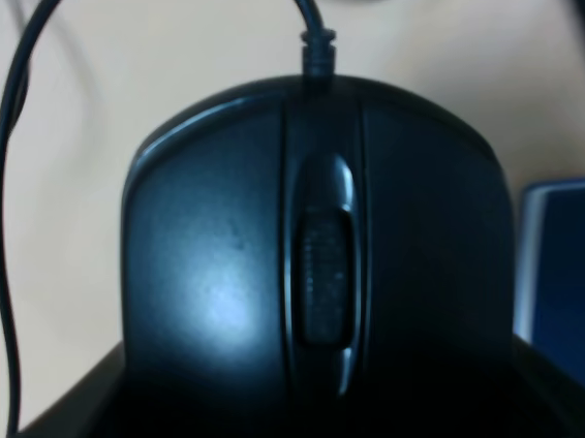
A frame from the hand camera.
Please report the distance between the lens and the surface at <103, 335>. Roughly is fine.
11 in
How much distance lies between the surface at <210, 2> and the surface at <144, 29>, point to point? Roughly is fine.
1 in
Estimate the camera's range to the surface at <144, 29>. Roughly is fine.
10 in
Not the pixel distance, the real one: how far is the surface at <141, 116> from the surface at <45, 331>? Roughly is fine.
4 in
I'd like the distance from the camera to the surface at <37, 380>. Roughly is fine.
11 in
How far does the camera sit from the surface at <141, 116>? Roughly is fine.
10 in
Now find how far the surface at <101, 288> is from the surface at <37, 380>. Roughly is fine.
2 in
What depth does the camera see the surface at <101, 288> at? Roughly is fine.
11 in
